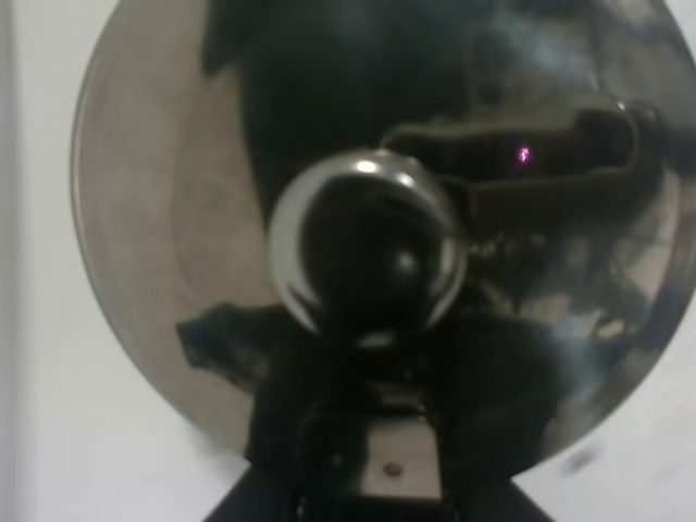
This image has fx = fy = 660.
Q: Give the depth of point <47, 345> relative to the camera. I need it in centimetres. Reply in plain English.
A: In camera coordinates, point <47, 345> has a depth of 42.2 cm.
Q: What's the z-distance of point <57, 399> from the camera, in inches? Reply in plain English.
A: Measured from the camera, point <57, 399> is 16.5 in away.
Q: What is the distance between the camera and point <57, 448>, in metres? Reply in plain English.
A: Looking through the camera, point <57, 448> is about 0.417 m away.
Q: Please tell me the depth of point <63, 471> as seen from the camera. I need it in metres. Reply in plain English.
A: Point <63, 471> is at a depth of 0.414 m.
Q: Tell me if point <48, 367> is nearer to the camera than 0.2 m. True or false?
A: False
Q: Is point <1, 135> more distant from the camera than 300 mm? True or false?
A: True
